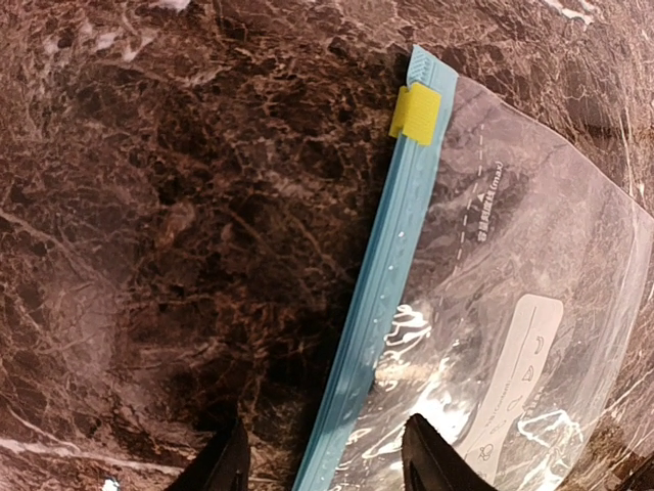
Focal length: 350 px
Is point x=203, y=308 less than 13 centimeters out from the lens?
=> yes
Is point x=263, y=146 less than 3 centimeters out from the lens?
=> no
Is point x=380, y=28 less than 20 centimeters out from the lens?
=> yes
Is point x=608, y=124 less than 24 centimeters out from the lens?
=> yes
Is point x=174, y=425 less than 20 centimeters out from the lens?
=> yes
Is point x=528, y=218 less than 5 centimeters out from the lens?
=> no
